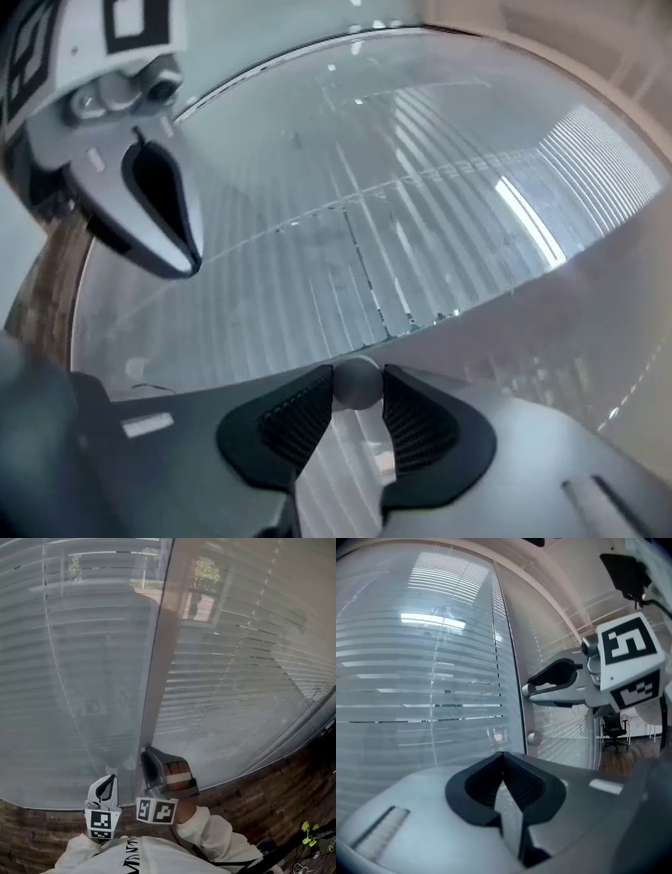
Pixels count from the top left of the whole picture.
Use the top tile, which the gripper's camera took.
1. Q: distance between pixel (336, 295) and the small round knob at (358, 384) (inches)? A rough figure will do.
Approx. 3 inches.
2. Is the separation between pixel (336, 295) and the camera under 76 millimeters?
Nope.
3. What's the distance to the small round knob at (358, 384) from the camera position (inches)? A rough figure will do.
Approx. 4 inches.
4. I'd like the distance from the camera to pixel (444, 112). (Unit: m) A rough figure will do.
Approx. 0.22 meters.
